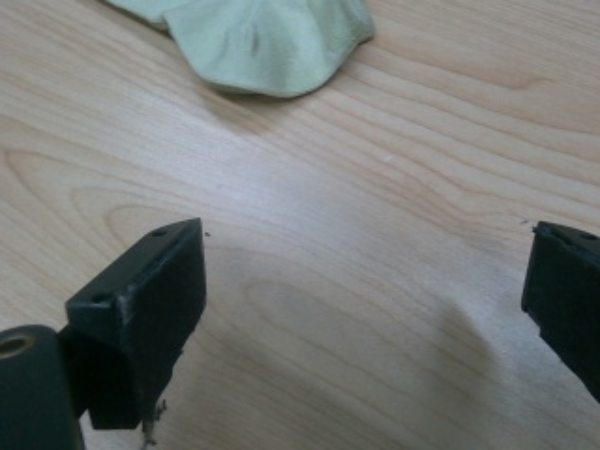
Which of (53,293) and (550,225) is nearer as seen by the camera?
(550,225)

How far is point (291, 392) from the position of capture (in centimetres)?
10.5

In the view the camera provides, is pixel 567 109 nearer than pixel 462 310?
No

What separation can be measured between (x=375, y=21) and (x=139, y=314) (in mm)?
159

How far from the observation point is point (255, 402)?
10.4cm

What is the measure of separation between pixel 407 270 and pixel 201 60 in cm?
10.5

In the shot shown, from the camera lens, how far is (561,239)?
0.260 feet

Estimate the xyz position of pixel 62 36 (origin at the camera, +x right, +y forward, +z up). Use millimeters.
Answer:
(-96, 170, 77)

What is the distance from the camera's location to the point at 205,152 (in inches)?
5.57

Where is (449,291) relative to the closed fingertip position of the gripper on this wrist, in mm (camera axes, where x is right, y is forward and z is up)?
(28, 6, -13)

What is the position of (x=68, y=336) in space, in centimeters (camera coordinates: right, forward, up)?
(-3.5, 6.5, -1.7)

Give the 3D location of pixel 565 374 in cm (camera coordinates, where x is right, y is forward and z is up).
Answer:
(7.2, 10.6, -4.1)

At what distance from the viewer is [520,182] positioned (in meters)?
0.135

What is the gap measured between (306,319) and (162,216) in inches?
2.19

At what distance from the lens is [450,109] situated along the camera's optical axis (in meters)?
0.150

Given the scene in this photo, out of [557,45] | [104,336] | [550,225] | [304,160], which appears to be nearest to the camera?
[104,336]

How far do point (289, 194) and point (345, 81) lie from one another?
5.6 centimetres

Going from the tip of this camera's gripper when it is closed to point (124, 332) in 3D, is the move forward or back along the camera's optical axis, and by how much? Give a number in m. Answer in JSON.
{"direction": "back", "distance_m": 0.047}

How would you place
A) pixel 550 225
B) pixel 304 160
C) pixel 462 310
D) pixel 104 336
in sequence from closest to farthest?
1. pixel 104 336
2. pixel 550 225
3. pixel 462 310
4. pixel 304 160

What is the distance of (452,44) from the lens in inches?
6.59

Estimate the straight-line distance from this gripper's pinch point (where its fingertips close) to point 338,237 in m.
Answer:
0.015

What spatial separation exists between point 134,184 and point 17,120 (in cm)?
5.3

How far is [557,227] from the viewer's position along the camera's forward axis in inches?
3.27

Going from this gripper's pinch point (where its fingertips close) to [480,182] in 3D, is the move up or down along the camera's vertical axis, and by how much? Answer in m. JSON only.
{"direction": "up", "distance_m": 0.021}

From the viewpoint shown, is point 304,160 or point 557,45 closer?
point 304,160

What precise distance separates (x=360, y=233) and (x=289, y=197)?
0.085 ft

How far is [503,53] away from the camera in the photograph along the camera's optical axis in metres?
0.164
